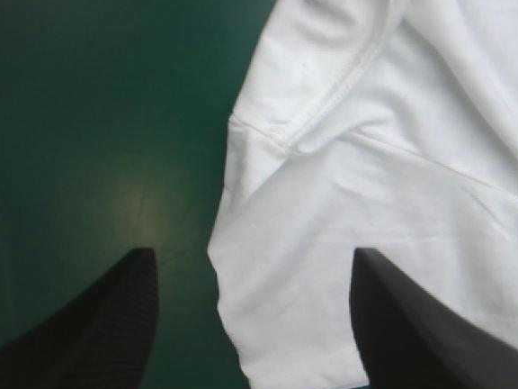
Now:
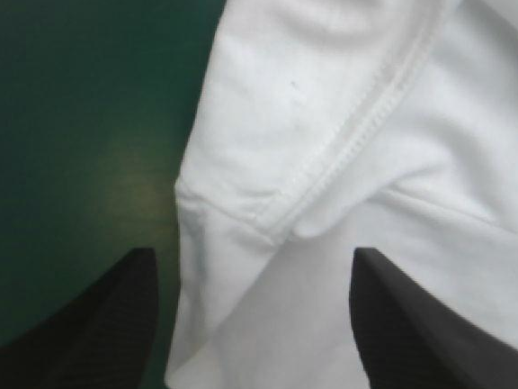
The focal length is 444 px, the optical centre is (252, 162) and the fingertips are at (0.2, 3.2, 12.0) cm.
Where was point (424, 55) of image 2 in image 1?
[376, 51]
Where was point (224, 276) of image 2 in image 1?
[255, 167]
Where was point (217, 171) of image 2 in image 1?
[256, 109]
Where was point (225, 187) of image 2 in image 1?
[260, 117]
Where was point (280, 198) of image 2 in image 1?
[291, 125]
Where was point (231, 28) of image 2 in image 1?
[270, 33]
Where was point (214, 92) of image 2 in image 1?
[258, 66]
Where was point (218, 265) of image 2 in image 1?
[252, 160]
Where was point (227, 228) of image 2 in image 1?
[259, 140]
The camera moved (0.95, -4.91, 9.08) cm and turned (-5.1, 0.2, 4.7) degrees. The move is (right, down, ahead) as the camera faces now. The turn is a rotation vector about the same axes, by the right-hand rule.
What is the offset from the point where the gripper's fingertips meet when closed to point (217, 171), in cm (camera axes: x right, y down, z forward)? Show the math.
Same point in image 1: (256, 109)
Lens distortion: small
With the camera's turn undone = (256, 109) rotated by (5.1, -0.2, -4.7) degrees = (248, 68)
Shift in y = 68 - 171 = -103 px
Pixels from centre = 68 - 162 = -94 px
Depth = (focal length · move down - pixels from centre · move ahead) / shift = (444 · (-4.91) - (-94) · 9.08) / (-103) = (-2180.04 - (-853.52)) / (-103) = -1326.52 / (-103) = 12.9 cm
Right of the camera = (x - centre x) · depth / focal length = (217 - 252) · 12.9 / 444 = -1.0 cm
Down from the camera = (y - centre y) · depth / focal length = (171 - 162) · 12.9 / 444 = 0.3 cm
Offset = (right, down, depth) - fingertips = (-1.0, 0.3, 12.9) - (0.2, 3.2, 12.0) = (-1.2, -2.9, 0.9) cm
Between the fingers? no
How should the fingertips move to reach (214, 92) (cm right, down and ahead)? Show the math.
Same point in image 1: (258, 66)
Lens distortion: small
With the camera's turn undone = (258, 66) rotated by (5.1, -0.2, -4.7) degrees = (247, 24)
Shift in y = 24 - 92 = -68 px
Pixels from centre = 24 - 162 = -138 px
Depth = (focal length · move down - pixels from centre · move ahead) / shift = (444 · (-4.91) - (-138) · 9.08) / (-68) = (-2180.04 - (-1253.04)) / (-68) = -927 / (-68) = 13.6 cm
Right of the camera = (x - centre x) · depth / focal length = (214 - 252) · 13.6 / 444 = -1.2 cm
Down from the camera = (y - centre y) · depth / focal length = (92 - 162) · 13.6 / 444 = -2.1 cm
Offset = (right, down, depth) - fingertips = (-1.2, -2.1, 13.6) - (0.2, 3.2, 12.0) = (-1.4, -5.3, 1.6) cm
Between the fingers? no
